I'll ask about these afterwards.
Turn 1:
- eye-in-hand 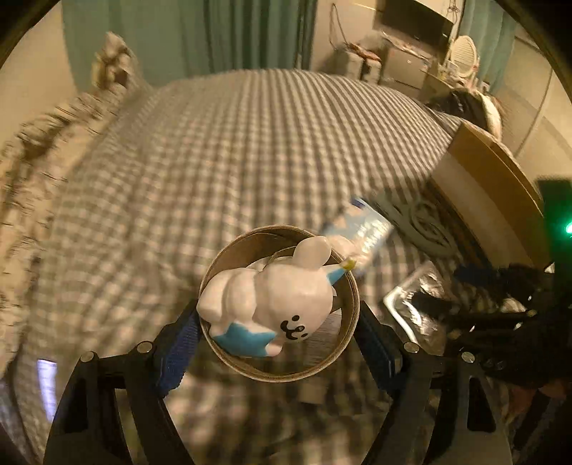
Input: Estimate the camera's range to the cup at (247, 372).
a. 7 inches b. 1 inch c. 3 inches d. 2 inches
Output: c
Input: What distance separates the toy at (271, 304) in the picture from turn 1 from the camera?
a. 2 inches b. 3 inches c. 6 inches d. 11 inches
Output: b
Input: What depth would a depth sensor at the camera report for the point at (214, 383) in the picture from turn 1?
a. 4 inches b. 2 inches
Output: a
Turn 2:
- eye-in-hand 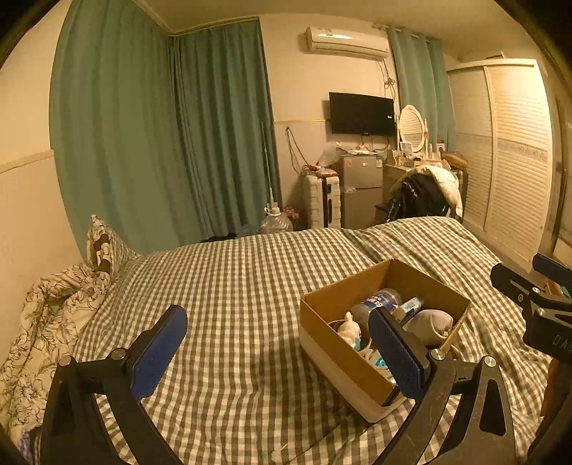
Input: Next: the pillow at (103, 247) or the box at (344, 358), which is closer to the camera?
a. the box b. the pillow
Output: a
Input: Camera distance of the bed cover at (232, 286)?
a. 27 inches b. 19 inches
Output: b
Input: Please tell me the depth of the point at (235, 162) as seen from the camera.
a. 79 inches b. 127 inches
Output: a
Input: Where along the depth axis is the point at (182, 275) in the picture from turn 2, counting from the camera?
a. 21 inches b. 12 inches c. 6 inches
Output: a
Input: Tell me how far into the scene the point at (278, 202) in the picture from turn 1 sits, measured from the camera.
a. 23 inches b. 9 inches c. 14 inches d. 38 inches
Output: b
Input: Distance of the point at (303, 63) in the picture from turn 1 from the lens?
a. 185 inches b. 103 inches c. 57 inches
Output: c
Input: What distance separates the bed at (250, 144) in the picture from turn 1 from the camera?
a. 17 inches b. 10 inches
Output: b
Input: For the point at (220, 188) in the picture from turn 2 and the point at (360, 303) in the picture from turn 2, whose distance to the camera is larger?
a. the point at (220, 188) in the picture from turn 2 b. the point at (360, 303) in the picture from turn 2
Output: a
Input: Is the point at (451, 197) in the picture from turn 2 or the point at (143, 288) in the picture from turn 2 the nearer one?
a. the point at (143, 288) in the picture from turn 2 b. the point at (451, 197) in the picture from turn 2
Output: a
